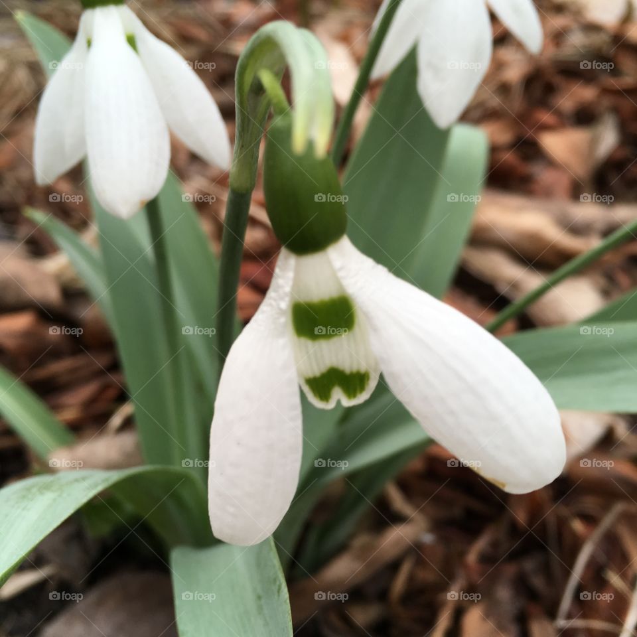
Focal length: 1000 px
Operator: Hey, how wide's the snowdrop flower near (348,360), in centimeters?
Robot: approx. 2.5 cm
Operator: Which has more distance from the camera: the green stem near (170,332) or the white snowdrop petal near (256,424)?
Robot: the green stem
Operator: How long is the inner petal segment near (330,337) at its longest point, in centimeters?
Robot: approx. 1.2 cm
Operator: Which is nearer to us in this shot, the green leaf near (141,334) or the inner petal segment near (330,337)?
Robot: the inner petal segment
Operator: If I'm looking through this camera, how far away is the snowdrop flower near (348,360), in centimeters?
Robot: approx. 7.8 cm
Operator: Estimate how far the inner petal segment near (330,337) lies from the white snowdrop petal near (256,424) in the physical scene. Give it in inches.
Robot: approx. 0.4 in
